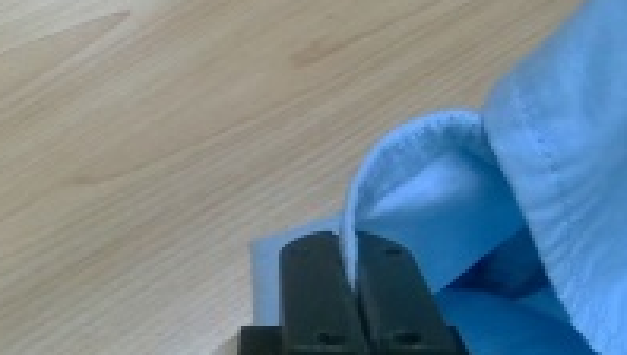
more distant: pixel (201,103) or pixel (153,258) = pixel (201,103)
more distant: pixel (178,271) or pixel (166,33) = pixel (166,33)
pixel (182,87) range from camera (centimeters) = 23.6
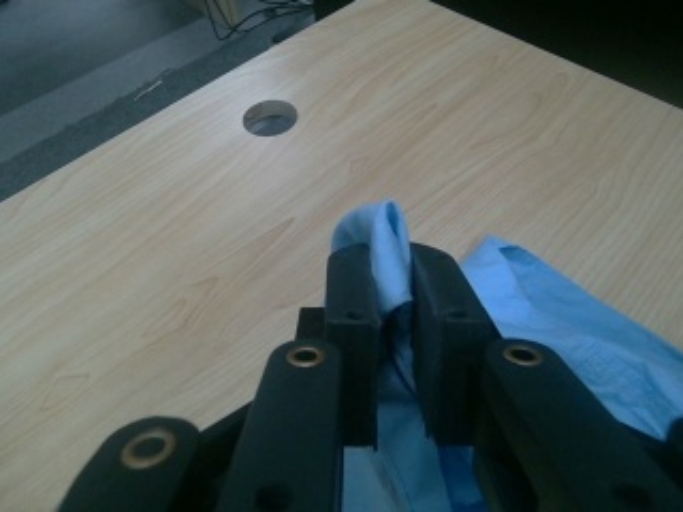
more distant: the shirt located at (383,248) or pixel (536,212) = pixel (536,212)
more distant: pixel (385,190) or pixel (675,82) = pixel (675,82)
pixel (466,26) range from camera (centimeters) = 48.2
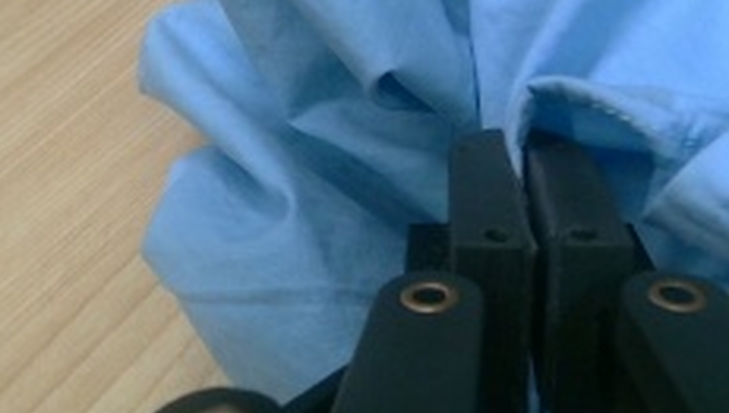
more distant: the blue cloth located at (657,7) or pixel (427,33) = pixel (427,33)
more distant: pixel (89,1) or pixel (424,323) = pixel (89,1)
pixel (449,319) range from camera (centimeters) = 6.9
